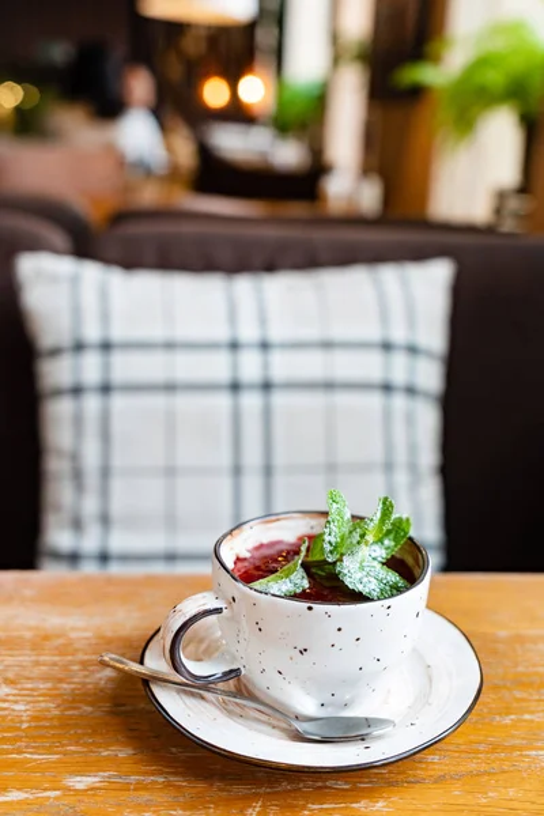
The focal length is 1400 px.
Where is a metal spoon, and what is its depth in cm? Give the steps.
Location: (305, 725)
Edges: (98, 660), (389, 728)
Apparent size = √((389 − 98)² + (728 − 660)²) = 299 px
Real size ≈ 14.4 cm
Distance = focal length × real size / apparent size = 1400 × 14.4 / 299 = 67.4 cm
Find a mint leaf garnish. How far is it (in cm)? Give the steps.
Location: (347, 554)
Edges: (255, 588), (410, 529)
Apparent size = √((410 − 255)² + (588 − 529)²) = 166 px
Real size ≈ 8.2 cm
Distance = focal length × real size / apparent size = 1400 × 8.2 / 166 = 69.2 cm
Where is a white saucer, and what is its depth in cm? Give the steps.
Location: (278, 745)
Edges: (169, 721), (479, 694)
Apparent size = √((479 − 169)² + (721 − 694)²) = 311 px
Real size ≈ 15.2 cm
Distance = focal length × real size / apparent size = 1400 × 15.2 / 311 = 68.4 cm
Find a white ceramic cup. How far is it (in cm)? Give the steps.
Location: (297, 630)
Edges: (169, 616), (414, 643)
Apparent size = √((414 − 169)² + (643 − 616)²) = 246 px
Real size ≈ 11.8 cm
Distance = focal length × real size / apparent size = 1400 × 11.8 / 246 = 67.2 cm
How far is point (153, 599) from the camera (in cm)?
83.6
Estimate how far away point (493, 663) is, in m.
0.772
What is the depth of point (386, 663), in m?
0.674
